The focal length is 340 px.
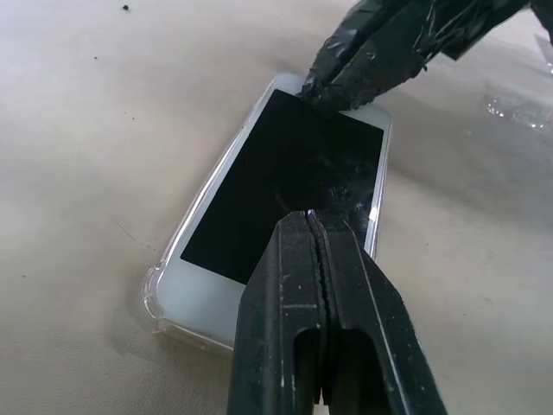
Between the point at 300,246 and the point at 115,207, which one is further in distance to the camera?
the point at 115,207

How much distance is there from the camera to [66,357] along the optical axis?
82mm

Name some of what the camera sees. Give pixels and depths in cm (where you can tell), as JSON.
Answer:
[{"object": "white smartphone", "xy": [285, 185], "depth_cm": 11.8}, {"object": "clear plastic phone case", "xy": [156, 295]}]

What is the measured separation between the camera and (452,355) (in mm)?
102

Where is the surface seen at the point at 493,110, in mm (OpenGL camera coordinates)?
(133, 60, -206)

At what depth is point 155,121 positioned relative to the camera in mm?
134

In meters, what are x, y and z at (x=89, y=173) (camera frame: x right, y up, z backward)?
(-0.063, 0.012, -0.114)

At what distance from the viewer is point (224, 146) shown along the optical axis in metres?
0.132

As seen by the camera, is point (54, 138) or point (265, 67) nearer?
point (54, 138)

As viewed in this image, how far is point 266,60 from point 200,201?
10.2 centimetres

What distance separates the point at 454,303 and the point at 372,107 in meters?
0.086

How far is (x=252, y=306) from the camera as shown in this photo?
0.062m

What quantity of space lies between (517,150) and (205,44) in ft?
0.580

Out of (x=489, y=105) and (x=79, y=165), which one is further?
(x=489, y=105)

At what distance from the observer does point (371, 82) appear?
0.437 ft

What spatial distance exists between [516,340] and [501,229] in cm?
4.9

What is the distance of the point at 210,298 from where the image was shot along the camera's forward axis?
0.091 m

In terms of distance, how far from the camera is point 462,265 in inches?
4.91
